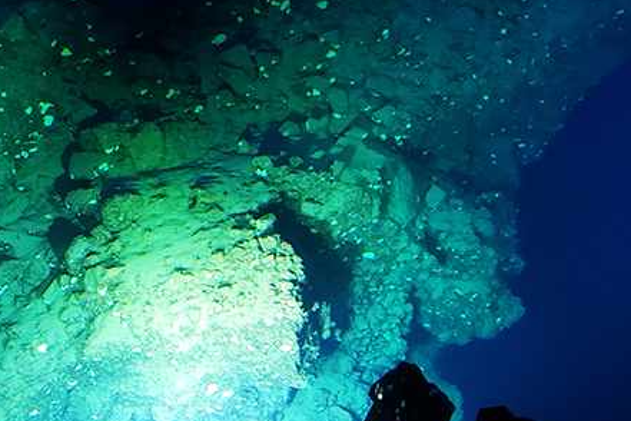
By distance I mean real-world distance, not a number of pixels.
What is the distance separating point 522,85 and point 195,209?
46.3 inches

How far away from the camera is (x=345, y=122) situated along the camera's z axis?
2.07 m

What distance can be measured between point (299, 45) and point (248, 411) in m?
1.27

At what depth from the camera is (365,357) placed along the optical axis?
2.29 metres

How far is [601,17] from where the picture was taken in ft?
6.85

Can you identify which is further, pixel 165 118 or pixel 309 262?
pixel 309 262

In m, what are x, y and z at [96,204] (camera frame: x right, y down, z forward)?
(-0.69, -0.02, 1.84)

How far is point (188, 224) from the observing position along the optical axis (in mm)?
1980

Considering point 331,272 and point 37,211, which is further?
point 331,272

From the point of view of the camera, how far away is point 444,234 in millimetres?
2325

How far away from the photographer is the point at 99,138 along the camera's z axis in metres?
1.76

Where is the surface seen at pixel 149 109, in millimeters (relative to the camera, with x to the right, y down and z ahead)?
(-502, -302, 1768)

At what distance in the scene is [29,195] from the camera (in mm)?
1799

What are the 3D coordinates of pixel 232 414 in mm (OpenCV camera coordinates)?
(-310, 701, 2209)

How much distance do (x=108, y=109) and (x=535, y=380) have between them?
161 cm

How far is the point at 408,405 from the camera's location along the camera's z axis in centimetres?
140

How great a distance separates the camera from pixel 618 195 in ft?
6.83

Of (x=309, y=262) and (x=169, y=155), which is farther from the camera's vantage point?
(x=309, y=262)

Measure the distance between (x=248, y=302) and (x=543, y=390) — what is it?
3.21 ft

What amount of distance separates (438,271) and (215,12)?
1.23 metres

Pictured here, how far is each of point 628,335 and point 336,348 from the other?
90 centimetres
